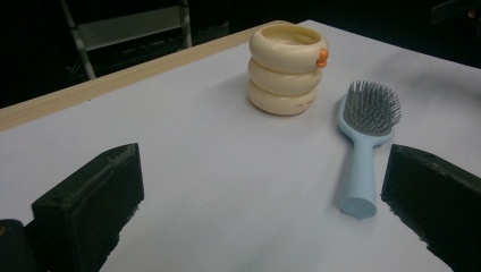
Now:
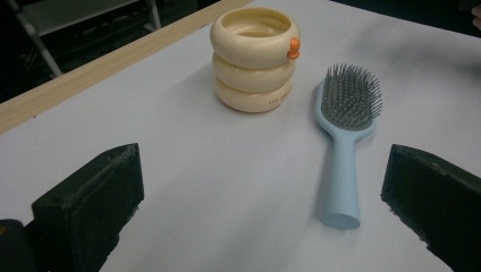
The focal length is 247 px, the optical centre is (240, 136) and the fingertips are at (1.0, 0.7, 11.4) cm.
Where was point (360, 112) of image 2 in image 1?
[380, 119]
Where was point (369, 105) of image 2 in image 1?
[388, 114]
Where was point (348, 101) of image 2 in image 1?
[369, 109]
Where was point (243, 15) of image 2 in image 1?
[279, 31]
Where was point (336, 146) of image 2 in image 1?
[355, 148]
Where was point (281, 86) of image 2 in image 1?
[308, 93]
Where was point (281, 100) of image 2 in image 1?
[307, 106]
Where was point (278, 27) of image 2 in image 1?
[308, 43]
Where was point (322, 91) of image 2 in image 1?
[345, 102]
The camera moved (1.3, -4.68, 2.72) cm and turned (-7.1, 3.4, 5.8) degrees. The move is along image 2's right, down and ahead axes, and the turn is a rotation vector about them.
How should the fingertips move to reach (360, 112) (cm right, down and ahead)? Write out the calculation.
Match in image 1: (380, 119)
Lens distortion: small
With the camera's turn undone = (380, 119) rotated by (7.1, -3.4, -5.8) degrees = (360, 76)
Shift in y = 76 - 112 = -36 px
Pixels from centre = 76 - 136 = -60 px
Depth = (focal length · move down - pixels from centre · move ahead) / shift = (247 · (-4.68) - (-60) · 2.72) / (-36) = (-1155.96 - (-163.2)) / (-36) = -992.76 / (-36) = 27.6 cm
Right of the camera = (x - centre x) · depth / focal length = (360 - 240) · 27.6 / 247 = 13.4 cm
Down from the camera = (y - centre y) · depth / focal length = (112 - 136) · 27.6 / 247 = -2.7 cm
From the fingertips = (right, down, depth) - fingertips = (13.4, -2.7, 27.6) - (1.0, 0.7, 11.4) = (12.4, -3.4, 16.2) cm
Would the fingertips close on that exact spot? no
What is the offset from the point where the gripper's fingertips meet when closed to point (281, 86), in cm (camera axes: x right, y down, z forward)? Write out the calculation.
Match in image 1: (308, 93)
Lens distortion: small
With the camera's turn undone = (308, 93) rotated by (7.1, -3.4, -5.8) degrees = (288, 55)
Shift in y = 55 - 86 = -31 px
Pixels from centre = 55 - 136 = -81 px
Depth = (focal length · move down - pixels from centre · move ahead) / shift = (247 · (-4.68) - (-81) · 2.72) / (-31) = (-1155.96 - (-220.32)) / (-31) = -935.64 / (-31) = 30.2 cm
Right of the camera = (x - centre x) · depth / focal length = (281 - 240) · 30.2 / 247 = 5.0 cm
Down from the camera = (y - centre y) · depth / focal length = (86 - 136) · 30.2 / 247 = -6.1 cm
From the fingertips = (right, down, depth) - fingertips = (5.0, -6.1, 30.2) - (1.0, 0.7, 11.4) = (4.0, -6.8, 18.8) cm
Would the fingertips close on that exact spot? no
